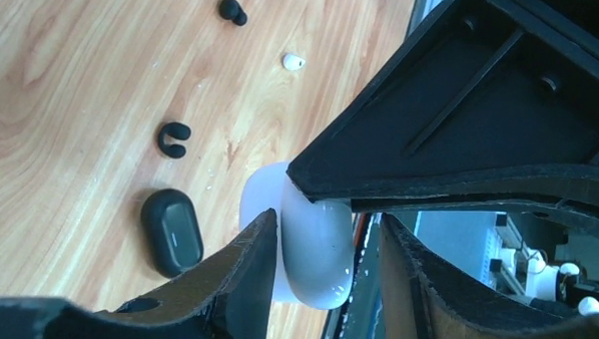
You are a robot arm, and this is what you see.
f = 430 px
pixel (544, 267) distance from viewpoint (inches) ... 44
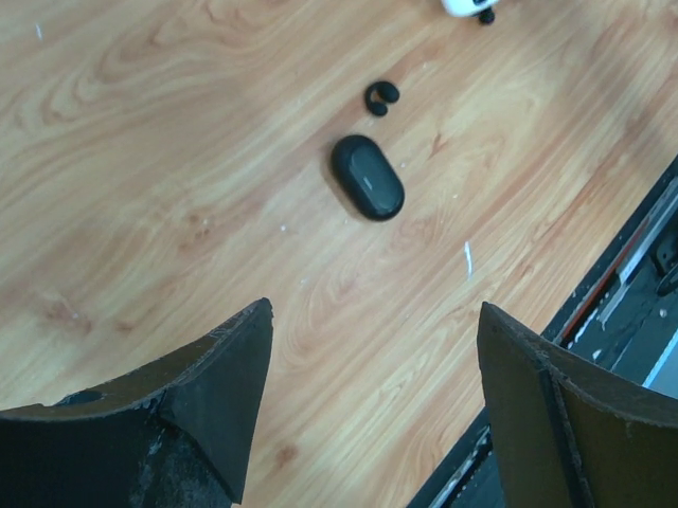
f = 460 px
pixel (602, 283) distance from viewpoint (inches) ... 18
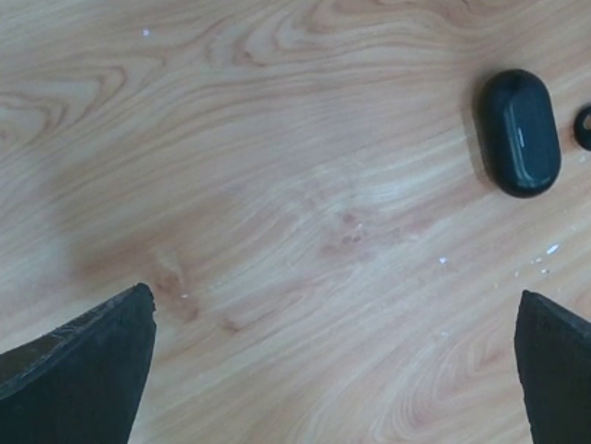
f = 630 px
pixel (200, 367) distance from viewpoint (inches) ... 12
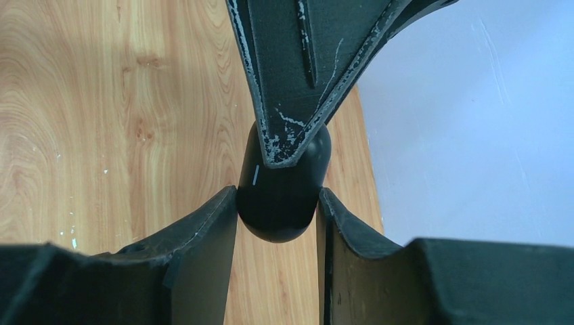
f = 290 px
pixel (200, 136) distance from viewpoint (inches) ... 14
